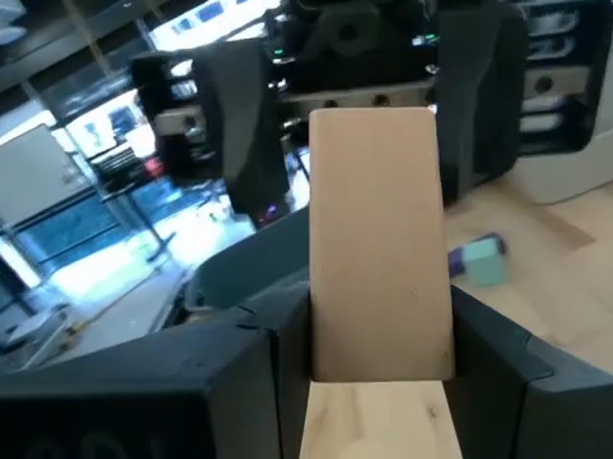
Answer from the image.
[request] Judging by depth from the camera, is the teal cube at (480, 253) closer or farther than the pale natural-wood block at (381, 290)?
[reply] farther
[request] Please say whether the pale natural-wood block at (381, 290) appears left or right of the teal cube at (480, 253) in the photo.
[reply] left
[request] Does the teal cube at (480, 253) measure over 2 in across?
[reply] no
[request] Is the pale natural-wood block at (381, 290) wider than 2 in in width?
[reply] no
